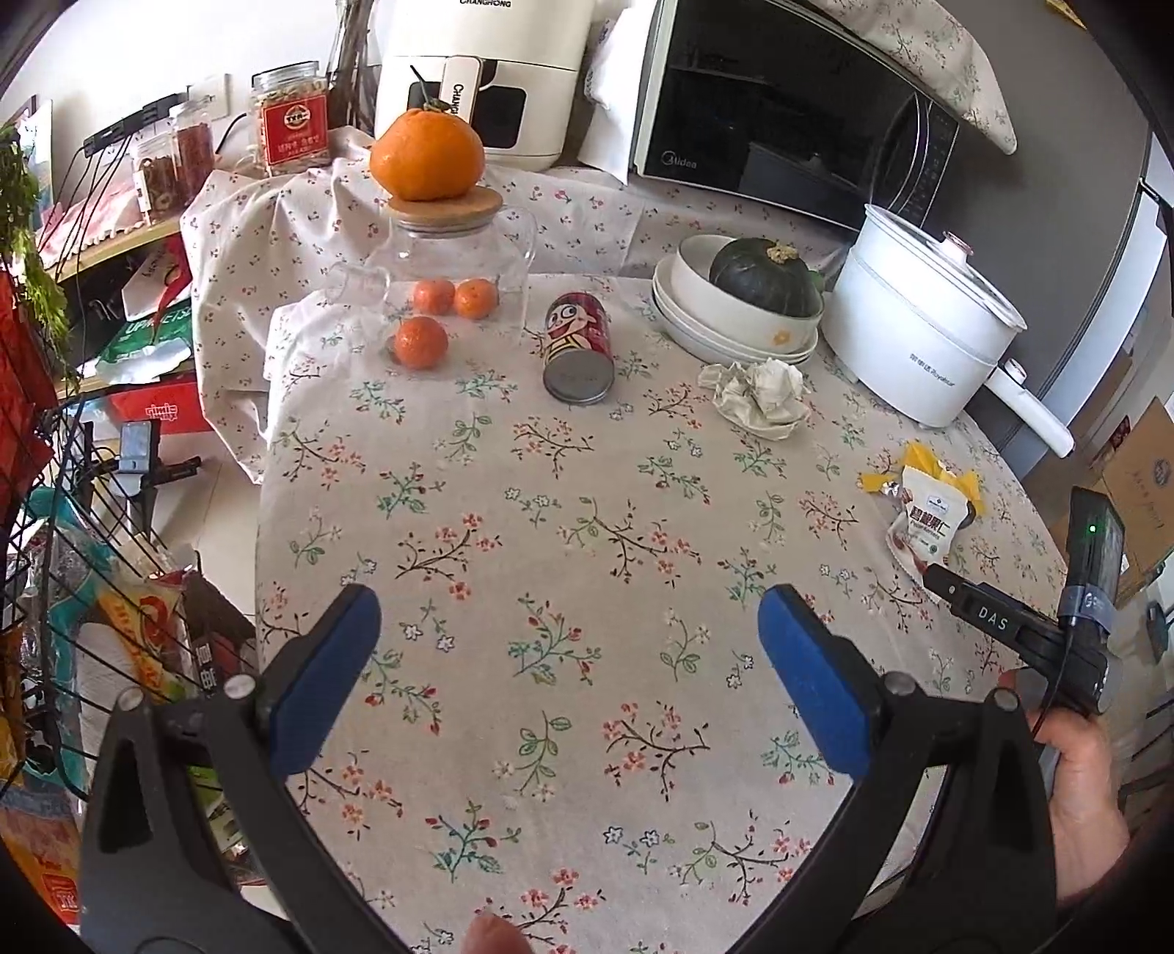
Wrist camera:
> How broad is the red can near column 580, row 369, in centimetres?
4.5 centimetres
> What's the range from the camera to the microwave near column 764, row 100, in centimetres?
32.0 centimetres
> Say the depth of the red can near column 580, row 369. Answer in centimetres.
31.0 centimetres
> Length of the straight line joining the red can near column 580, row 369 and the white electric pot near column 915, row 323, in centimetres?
33.5 centimetres
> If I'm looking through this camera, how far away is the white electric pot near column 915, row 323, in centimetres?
32.6 centimetres
